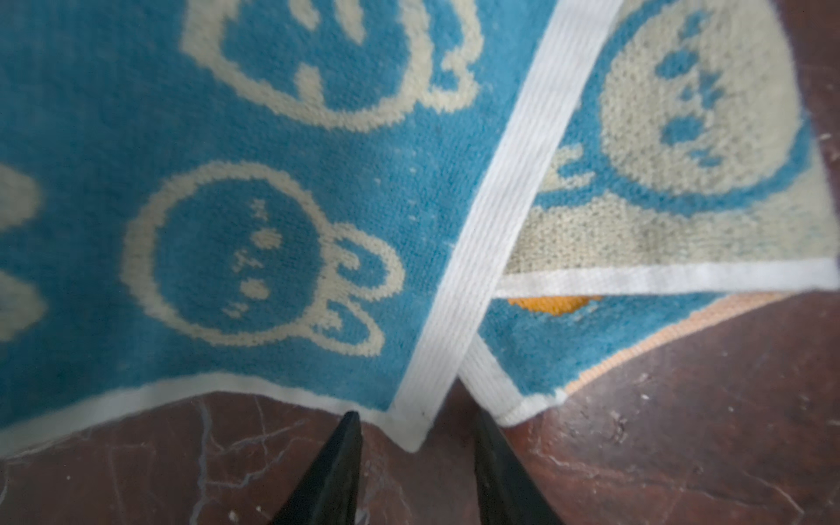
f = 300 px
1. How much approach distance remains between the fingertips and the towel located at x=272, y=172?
approximately 0.8 inches
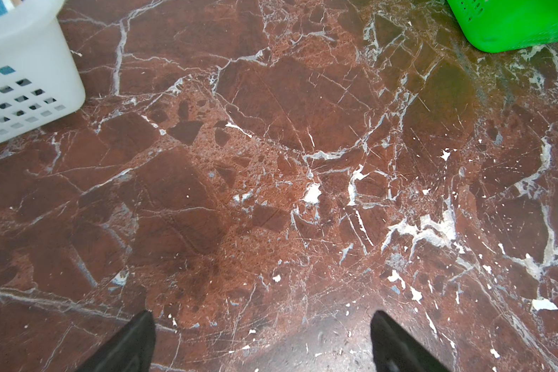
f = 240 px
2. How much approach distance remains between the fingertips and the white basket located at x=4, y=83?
approximately 3.7 inches
